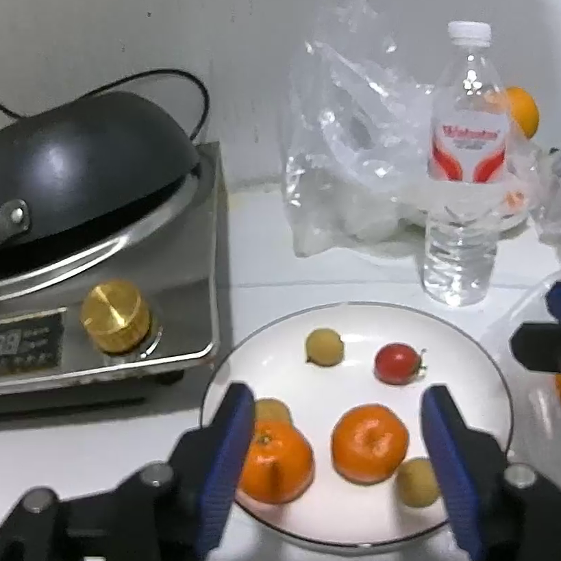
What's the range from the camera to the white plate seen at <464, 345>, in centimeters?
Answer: 26.3 centimeters
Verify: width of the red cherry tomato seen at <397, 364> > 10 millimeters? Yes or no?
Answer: yes
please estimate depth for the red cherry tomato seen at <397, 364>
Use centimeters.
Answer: 25.9 centimeters
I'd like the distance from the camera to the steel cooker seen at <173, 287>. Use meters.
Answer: 0.254 meters
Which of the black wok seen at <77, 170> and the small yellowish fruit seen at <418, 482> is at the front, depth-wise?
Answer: the small yellowish fruit
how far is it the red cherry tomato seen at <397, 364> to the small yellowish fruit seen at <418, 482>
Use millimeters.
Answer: 87 millimeters
